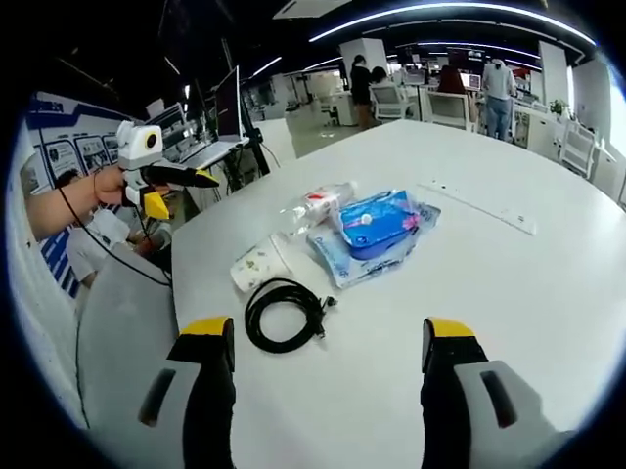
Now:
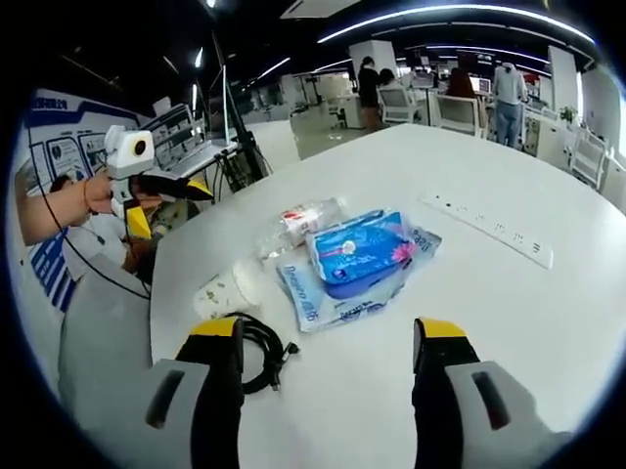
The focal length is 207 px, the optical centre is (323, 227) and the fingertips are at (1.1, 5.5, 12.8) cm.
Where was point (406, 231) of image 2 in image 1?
[411, 206]
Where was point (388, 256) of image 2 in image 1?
[399, 225]
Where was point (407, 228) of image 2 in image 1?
[412, 203]
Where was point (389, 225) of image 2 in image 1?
[397, 201]
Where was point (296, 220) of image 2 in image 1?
[320, 200]
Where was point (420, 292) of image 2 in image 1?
[427, 254]
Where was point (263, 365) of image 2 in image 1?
[306, 320]
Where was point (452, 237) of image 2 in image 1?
[449, 212]
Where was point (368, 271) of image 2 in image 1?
[384, 237]
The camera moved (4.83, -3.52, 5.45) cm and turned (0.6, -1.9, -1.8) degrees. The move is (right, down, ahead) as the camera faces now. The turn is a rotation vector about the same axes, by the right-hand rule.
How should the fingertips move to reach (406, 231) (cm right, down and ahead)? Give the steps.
Same point in image 1: (411, 206)
Lens distortion: too large to triangulate
Estimated depth ~ 27.7 cm
Right of the camera ~ 11.7 cm
Down from the camera ~ 0.7 cm
Offset = (right, down, depth) - fingertips = (11.7, 0.7, 27.7) - (1.1, 5.5, 12.8) = (10.6, -4.8, 14.9) cm
Is that point where the fingertips would close? no
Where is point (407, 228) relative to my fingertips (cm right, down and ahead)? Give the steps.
Same point in image 1: (412, 203)
Lens distortion: too large to triangulate
Estimated depth ~ 27.8 cm
Right of the camera ~ 11.9 cm
Down from the camera ~ 0.2 cm
Offset = (right, down, depth) - fingertips = (11.9, 0.2, 27.8) - (1.1, 5.5, 12.8) = (10.8, -5.3, 15.0) cm
Is that point where the fingertips would close? no
